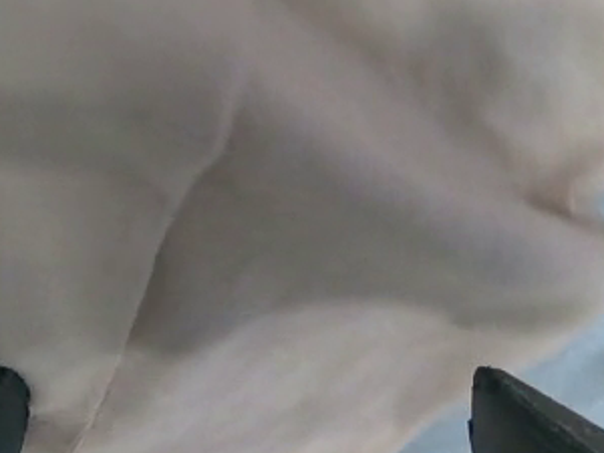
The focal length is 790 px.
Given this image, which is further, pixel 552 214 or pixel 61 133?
pixel 552 214

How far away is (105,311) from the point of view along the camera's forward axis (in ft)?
0.47

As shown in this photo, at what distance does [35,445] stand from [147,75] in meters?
0.09

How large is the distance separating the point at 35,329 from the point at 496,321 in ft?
0.34

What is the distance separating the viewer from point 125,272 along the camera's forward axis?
14.0cm

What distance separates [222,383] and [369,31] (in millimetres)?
81

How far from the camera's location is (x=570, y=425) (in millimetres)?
110

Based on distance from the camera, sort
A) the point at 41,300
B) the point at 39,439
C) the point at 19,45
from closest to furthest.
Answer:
the point at 19,45 → the point at 41,300 → the point at 39,439

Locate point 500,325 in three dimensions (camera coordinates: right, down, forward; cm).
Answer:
(4.7, 2.4, 18.8)

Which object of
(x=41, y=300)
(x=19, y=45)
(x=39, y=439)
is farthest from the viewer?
(x=39, y=439)

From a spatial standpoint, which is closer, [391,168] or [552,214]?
[391,168]

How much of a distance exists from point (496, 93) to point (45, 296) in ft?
0.29

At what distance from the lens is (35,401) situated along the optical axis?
0.493 feet

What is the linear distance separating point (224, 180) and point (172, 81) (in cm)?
2.2

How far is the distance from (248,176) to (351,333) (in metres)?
0.05

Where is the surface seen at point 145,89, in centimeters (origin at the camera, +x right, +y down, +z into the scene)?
(-2.4, -2.1, 12.0)

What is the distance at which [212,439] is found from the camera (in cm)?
18.0

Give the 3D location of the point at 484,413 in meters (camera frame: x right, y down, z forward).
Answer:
(0.032, 0.033, 0.138)

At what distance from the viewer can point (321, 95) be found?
133 millimetres

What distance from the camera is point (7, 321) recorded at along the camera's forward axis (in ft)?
0.44

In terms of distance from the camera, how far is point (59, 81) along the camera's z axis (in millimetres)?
116

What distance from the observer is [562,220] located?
17.3 centimetres
